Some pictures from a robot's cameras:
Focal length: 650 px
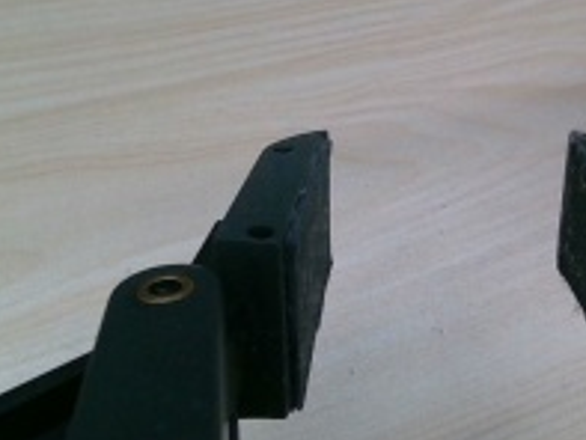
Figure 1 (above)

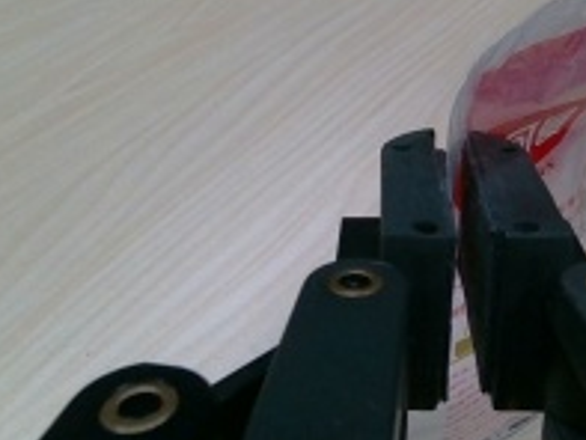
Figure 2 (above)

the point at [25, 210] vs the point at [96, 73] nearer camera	the point at [25, 210]
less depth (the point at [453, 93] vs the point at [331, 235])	the point at [331, 235]
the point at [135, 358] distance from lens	28.4 centimetres
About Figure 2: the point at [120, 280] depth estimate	30.6 centimetres
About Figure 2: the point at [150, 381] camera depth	6.6 centimetres
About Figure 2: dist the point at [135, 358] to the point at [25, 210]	10.1 centimetres
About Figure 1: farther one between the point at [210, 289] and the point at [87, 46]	the point at [87, 46]
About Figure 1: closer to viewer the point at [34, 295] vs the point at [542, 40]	the point at [34, 295]
